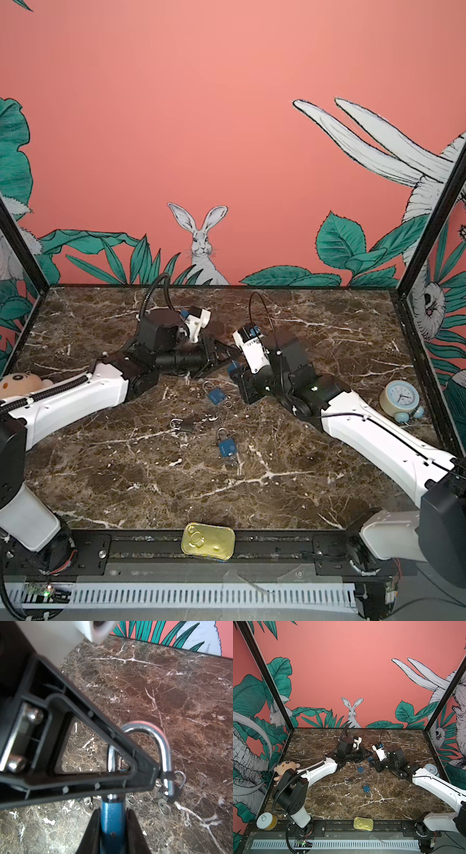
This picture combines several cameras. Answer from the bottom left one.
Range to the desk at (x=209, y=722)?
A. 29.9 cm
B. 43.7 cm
A. 29.9 cm

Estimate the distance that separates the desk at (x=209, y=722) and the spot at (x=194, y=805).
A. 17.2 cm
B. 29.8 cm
A. 17.2 cm

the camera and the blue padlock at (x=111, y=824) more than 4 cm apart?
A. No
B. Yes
B. Yes

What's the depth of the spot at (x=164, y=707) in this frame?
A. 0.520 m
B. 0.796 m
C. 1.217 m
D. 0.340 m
D. 0.340 m

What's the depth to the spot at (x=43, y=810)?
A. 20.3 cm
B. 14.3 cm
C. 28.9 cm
C. 28.9 cm

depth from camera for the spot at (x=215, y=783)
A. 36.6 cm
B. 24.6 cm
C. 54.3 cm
B. 24.6 cm

